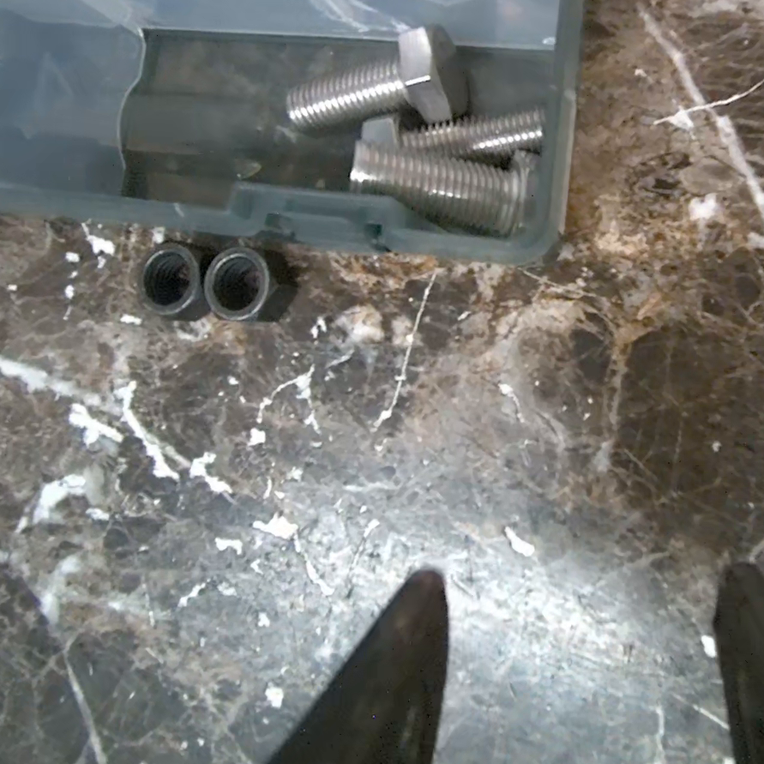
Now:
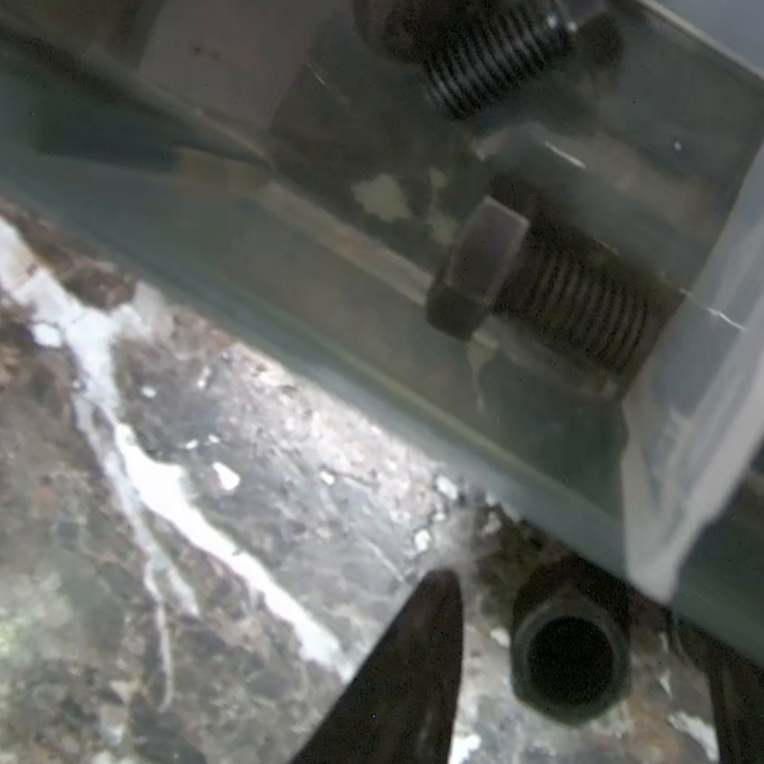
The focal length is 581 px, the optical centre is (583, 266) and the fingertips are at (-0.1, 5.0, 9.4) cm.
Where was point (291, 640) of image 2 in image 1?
[21, 385]
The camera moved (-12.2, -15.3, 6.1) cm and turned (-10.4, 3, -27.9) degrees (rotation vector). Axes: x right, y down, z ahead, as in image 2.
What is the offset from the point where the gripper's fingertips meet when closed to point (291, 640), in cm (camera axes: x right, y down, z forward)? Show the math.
Match in image 1: (21, 385)
Lens distortion: small
Corrected for the turn = (21, 385) rotated by (10.4, -3, 27.9) degrees = (-18, -19)
Disparity in y = -19 - 640 = -659 px
Pixels from centre = -19 - 266 = -285 px
Depth = (focal length × move down - pixels from centre × move ahead) / disparity = (581 × (-15.3) - (-285) × 6.1) / (-659) = (-8889.3 - (-1738.5)) / (-659) = -7150.8 / (-659) = 10.9 cm
Right of the camera ≈ -5.6 cm
Down from the camera ≈ 6.6 cm
Offset = (right, down, depth) - fingertips = (-5.6, 6.6, 10.9) - (-0.1, 5.0, 9.4) = (-5.5, 1.6, 1.5) cm
Between the fingers? no
